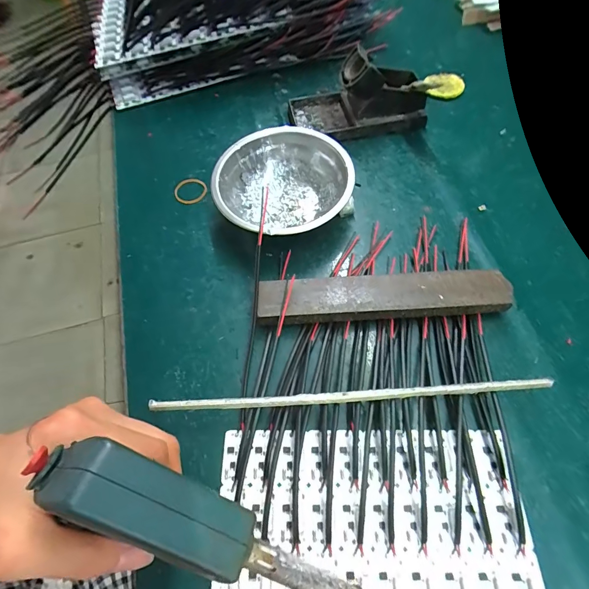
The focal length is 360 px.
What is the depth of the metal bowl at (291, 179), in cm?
34.1
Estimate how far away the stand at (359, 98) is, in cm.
39.8
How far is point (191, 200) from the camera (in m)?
0.376
